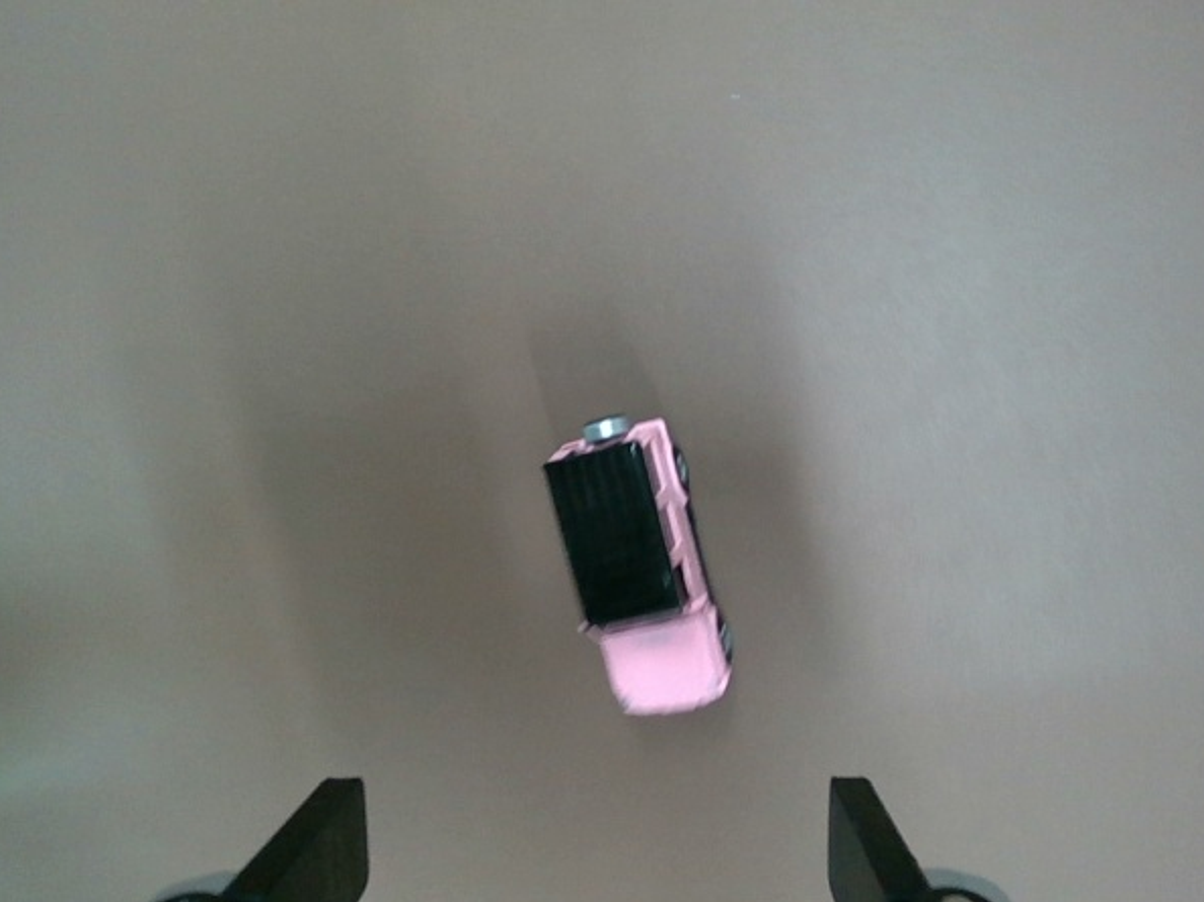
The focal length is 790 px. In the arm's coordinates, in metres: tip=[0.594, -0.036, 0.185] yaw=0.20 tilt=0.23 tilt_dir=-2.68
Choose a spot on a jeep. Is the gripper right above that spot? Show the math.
Jeep: at (633, 568)
Spot straight below the gripper: (701, 608)
Error right in the picture ≈ -0.022 m
Error up in the picture ≈ 0.019 m
Picture right, in the arm's axes = (cos(yaw), sin(yaw)) = (cos(0.20), sin(0.20)) = (0.980, 0.199)
Picture up, in the arm's axes = (-sin(yaw), cos(yaw)) = (-0.199, 0.980)
Move = error right × picture right + error up × picture up = -0.022 × (0.980, 0.199) + 0.019 × (-0.199, 0.980) = (-0.025, 0.014) m
Target = tip + move = (0.594, -0.036) + (-0.025, 0.014) = (0.569, -0.022) m
Length of the move = √((-0.025)² + 0.014²) = 0.029 m
Lined up (within 0.02 m)? 0.029 ≥ 0.02, so no
